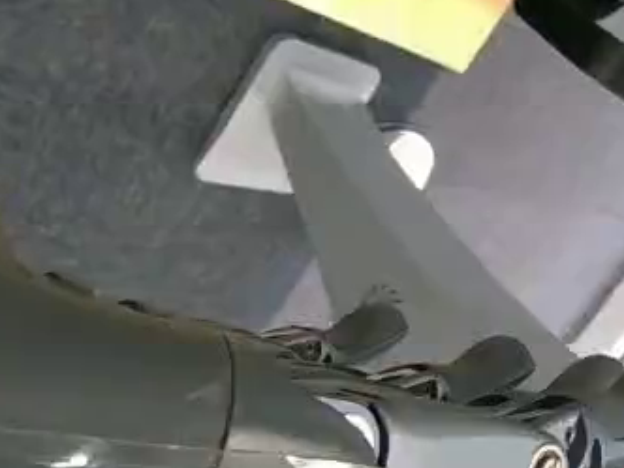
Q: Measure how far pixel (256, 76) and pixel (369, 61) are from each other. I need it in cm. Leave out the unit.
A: 26.5
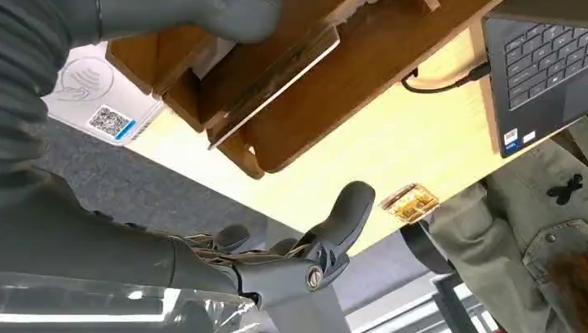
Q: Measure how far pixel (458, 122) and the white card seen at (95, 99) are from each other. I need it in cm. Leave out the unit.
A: 36.7
